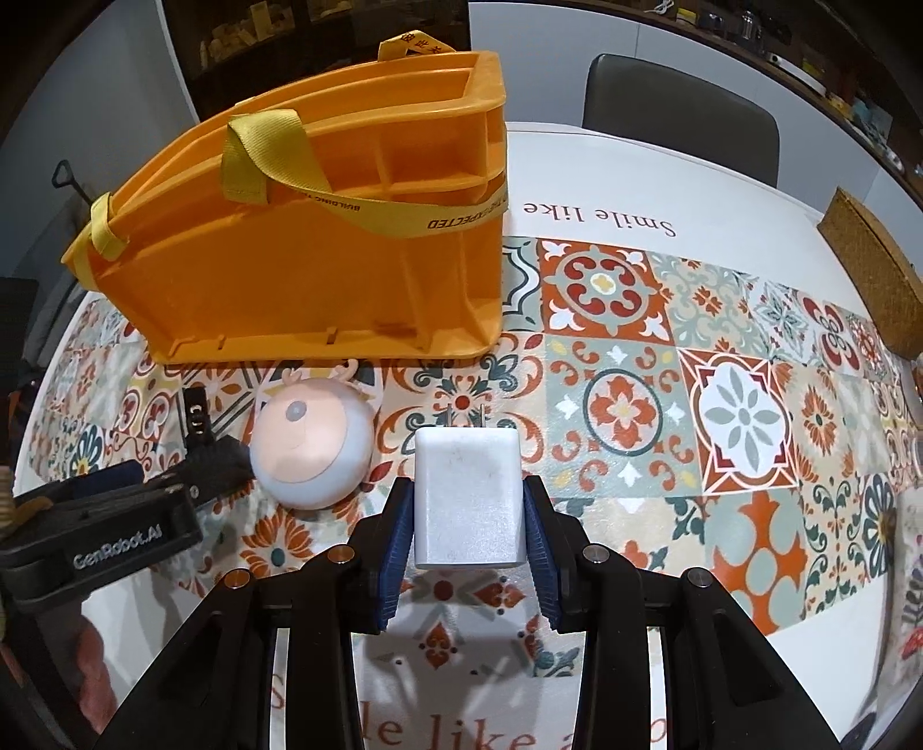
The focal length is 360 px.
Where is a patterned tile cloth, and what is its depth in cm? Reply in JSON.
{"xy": [732, 416], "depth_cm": 18.3}
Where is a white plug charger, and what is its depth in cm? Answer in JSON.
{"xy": [468, 498], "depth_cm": 11.0}
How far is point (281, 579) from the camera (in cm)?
7.2
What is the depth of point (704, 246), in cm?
26.1
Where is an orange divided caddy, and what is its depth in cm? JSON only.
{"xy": [346, 254], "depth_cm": 14.3}
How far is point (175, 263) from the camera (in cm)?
13.2
